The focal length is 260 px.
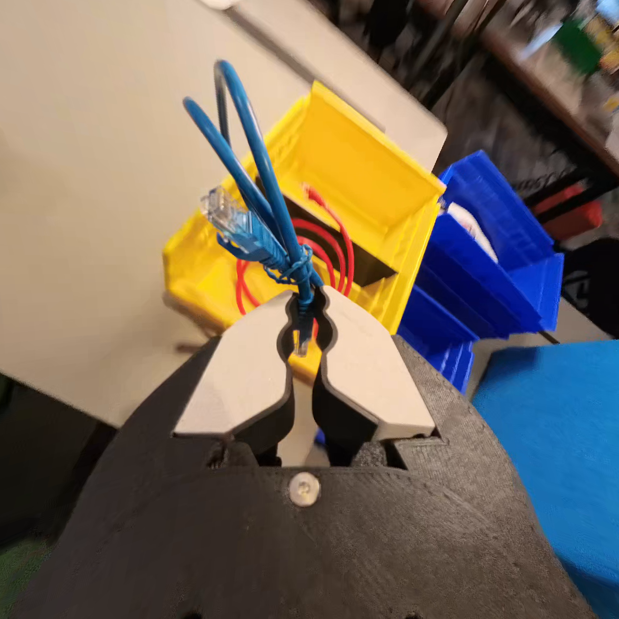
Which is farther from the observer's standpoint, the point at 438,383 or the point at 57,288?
the point at 57,288

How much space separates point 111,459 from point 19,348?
0.28m

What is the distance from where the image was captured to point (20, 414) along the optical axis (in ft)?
0.94

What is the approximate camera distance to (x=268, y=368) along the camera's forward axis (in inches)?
3.20

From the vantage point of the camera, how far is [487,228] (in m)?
0.56

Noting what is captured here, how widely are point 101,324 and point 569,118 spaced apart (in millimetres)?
1965

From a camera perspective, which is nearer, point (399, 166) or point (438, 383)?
point (438, 383)

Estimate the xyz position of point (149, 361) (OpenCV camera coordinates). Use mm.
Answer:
(-164, 54, 267)

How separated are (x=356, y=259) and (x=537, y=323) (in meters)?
0.36

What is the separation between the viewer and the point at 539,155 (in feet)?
8.81

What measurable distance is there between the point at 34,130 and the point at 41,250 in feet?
0.47

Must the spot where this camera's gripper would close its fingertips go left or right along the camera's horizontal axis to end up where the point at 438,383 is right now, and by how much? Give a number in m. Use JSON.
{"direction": "right", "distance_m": 0.039}

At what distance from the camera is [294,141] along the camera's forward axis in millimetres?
343

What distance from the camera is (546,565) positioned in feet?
0.14

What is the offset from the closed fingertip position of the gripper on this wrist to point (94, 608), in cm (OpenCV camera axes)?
(-3.0, 5.2, -10.7)

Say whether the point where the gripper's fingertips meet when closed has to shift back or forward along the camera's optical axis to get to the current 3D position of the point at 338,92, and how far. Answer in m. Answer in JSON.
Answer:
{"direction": "forward", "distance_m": 0.338}

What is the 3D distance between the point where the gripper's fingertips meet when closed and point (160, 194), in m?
0.28

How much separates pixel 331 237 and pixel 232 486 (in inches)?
11.03

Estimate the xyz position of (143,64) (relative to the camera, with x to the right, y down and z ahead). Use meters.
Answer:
(-0.225, -0.332, 0.351)

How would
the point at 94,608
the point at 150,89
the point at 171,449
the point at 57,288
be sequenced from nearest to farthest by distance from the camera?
the point at 94,608 < the point at 171,449 < the point at 57,288 < the point at 150,89

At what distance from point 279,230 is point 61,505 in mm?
411

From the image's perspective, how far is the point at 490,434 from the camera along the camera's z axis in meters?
0.06

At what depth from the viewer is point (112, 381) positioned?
252 millimetres

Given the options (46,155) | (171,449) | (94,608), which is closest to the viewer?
(94,608)

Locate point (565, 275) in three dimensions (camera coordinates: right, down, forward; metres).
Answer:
(1.720, -0.228, 1.741)

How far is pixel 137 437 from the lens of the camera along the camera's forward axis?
0.206ft
